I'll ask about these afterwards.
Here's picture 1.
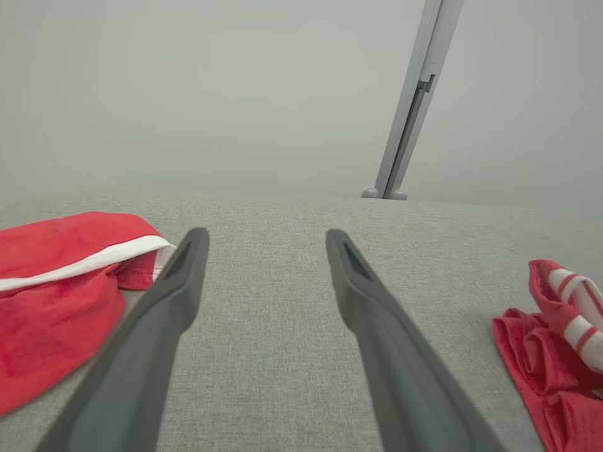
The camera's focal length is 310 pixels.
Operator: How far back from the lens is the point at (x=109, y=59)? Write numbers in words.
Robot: Fifty-four centimetres
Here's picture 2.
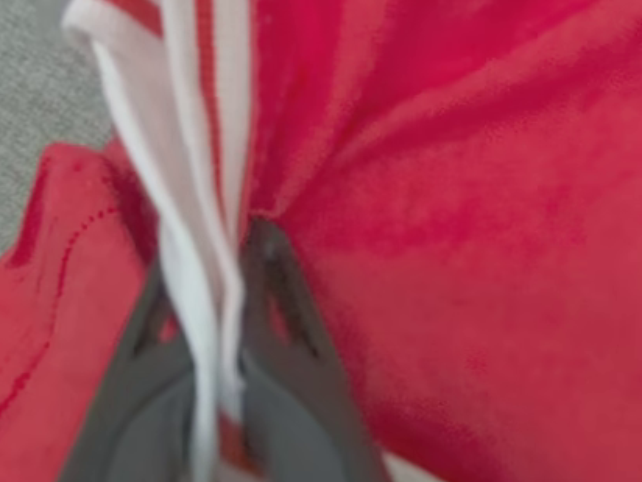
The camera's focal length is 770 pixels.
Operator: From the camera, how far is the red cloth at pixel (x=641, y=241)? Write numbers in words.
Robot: Twelve centimetres
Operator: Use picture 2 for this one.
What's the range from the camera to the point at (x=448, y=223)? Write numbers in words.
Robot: Thirteen centimetres
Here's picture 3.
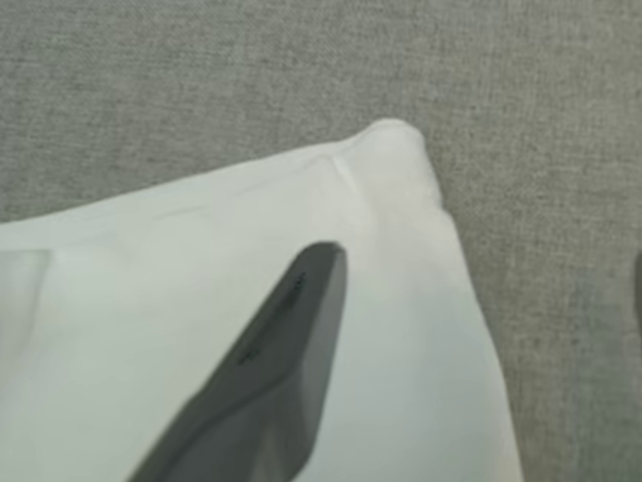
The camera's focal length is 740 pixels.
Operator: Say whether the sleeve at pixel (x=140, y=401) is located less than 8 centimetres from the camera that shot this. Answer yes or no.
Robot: No
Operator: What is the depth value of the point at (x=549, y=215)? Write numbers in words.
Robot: Fourteen centimetres
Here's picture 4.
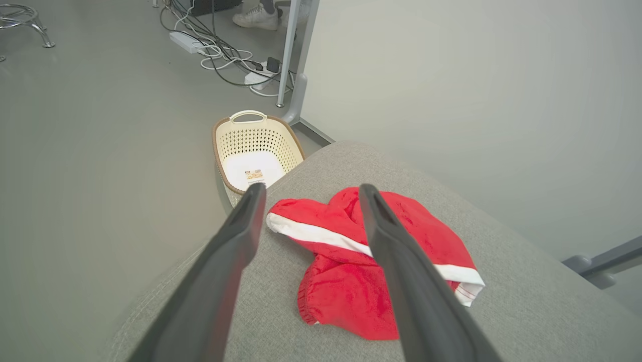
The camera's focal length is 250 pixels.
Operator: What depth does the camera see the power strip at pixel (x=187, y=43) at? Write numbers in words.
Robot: One hundred thirty-four centimetres
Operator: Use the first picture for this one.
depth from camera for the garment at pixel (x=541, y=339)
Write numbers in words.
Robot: Twenty-two centimetres
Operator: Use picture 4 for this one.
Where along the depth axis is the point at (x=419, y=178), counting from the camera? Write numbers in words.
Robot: Forty-six centimetres
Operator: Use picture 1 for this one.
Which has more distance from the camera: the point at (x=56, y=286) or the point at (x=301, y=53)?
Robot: The point at (x=301, y=53)
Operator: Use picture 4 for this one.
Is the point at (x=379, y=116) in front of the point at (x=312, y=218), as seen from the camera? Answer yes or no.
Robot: No
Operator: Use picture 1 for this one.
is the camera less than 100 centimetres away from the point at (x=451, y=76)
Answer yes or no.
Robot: Yes
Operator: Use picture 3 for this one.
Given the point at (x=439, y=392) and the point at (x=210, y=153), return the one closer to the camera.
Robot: The point at (x=439, y=392)
